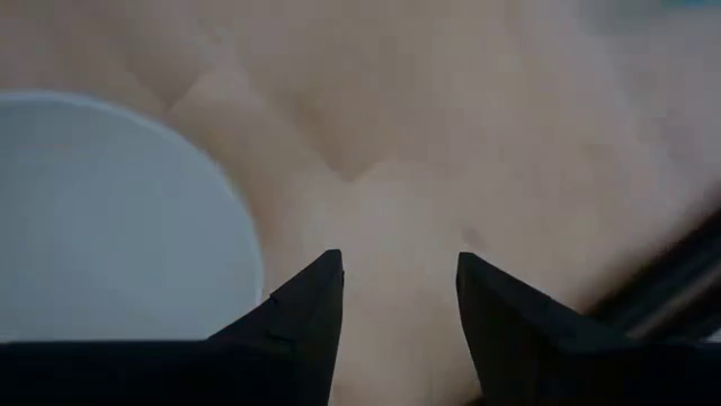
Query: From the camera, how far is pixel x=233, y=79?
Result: Depth: 20.4 centimetres.
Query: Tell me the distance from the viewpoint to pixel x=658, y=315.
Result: It's 26.8 centimetres away.
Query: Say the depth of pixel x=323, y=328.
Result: 7.8 centimetres or so.
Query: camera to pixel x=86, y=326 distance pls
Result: Looks like 21.3 centimetres.
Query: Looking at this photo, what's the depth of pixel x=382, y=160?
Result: 22.7 centimetres.
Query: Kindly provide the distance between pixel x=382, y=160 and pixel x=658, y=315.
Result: The distance is about 23.8 centimetres.
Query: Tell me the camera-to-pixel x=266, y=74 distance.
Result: 20.5 centimetres or so.
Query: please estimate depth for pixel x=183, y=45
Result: Looks like 19.6 centimetres.
